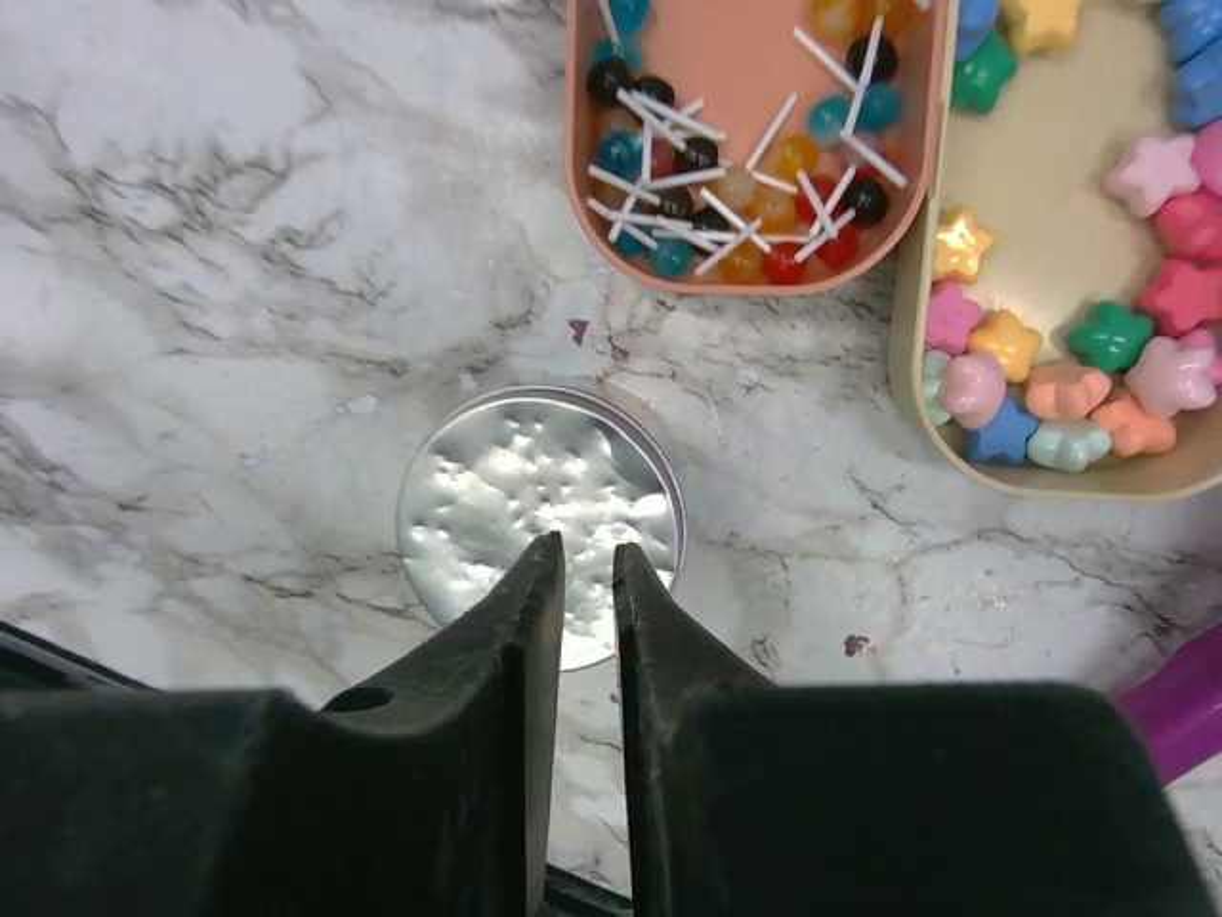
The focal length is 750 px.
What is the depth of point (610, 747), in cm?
29.7
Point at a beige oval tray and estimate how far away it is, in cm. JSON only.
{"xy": [1024, 167], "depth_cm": 23.3}
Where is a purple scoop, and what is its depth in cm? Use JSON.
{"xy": [1173, 707], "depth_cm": 23.4}
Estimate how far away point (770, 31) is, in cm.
23.5
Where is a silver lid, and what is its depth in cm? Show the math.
Location: (527, 463)
Edge pixels: (411, 469), (677, 571)
Size in the image = √((677 − 411)² + (571 − 469)²) = 285 px
True size ≈ 8.1 cm
Distance = focal length × true size ÷ size in the image = 750 × 8.1 ÷ 285 = 21.3 cm
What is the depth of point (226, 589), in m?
0.306
